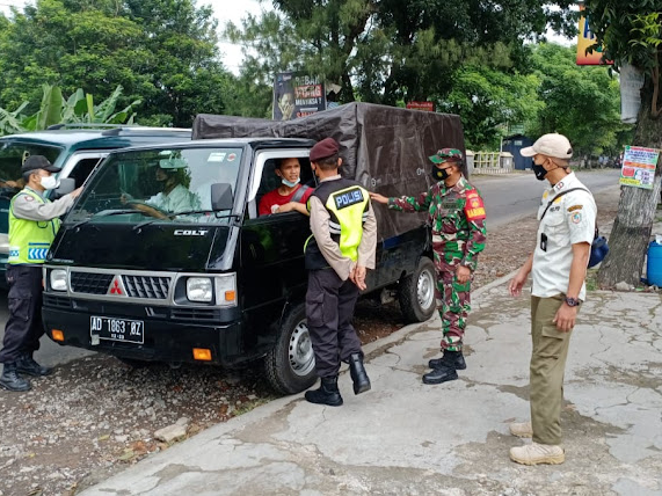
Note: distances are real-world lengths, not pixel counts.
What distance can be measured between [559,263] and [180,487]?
2432 millimetres

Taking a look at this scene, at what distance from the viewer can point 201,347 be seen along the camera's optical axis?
4.12 metres

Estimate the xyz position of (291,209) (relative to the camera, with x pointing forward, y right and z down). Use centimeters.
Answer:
(484, -29, -29)

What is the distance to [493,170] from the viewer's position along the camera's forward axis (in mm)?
48438

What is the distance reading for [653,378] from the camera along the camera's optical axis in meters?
5.14

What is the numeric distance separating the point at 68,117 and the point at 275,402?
11089mm

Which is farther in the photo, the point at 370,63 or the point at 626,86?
the point at 370,63

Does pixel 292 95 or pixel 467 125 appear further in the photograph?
pixel 467 125

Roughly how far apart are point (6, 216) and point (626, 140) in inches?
2878

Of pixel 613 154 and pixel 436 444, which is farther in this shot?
pixel 613 154

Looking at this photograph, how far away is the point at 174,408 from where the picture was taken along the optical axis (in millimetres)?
4816

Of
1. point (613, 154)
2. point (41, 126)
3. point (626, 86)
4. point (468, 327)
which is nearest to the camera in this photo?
point (468, 327)

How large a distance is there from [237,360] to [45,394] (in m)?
1.87

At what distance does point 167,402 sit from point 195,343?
102cm

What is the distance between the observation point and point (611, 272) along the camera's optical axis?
8.40m

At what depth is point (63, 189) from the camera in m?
5.24

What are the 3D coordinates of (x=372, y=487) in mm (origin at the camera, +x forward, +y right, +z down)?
(3489, 222, 1272)

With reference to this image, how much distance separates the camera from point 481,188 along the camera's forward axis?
104ft

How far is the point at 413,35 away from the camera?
1978 centimetres

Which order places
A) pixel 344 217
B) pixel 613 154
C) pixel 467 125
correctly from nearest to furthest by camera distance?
pixel 344 217, pixel 467 125, pixel 613 154

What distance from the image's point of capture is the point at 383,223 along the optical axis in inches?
230

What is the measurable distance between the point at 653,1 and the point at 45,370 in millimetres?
7136

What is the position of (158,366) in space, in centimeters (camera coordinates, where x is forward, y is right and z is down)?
(556, -147, 101)
